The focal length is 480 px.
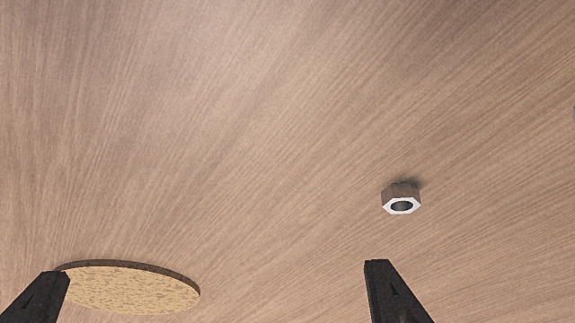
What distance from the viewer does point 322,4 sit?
0.116 metres

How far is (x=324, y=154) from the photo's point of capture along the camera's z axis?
0.169m

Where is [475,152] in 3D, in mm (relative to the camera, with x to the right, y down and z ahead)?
(65, -3, 166)

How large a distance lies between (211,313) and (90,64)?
0.777ft

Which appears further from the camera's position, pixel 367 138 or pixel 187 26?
pixel 367 138

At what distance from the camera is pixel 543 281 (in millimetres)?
269

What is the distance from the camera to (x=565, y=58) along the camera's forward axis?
13.0cm

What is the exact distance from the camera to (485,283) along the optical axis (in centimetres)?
27.4

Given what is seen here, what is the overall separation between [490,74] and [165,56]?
0.296ft

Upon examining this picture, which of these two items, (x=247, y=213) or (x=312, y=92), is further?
(x=247, y=213)

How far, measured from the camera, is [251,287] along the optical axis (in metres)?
0.286

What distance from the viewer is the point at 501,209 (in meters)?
0.201

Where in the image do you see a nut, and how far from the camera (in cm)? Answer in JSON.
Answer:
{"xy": [401, 194], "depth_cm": 18.1}

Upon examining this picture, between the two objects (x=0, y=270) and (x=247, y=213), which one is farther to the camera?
(x=0, y=270)

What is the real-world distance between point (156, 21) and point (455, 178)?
12.0cm

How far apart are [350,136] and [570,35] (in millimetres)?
68

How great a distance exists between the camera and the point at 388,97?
0.472 feet

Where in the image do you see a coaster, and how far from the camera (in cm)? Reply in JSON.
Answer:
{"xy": [128, 287], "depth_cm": 27.7}

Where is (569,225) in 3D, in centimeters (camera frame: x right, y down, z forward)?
(12.4, 2.8, 21.2)
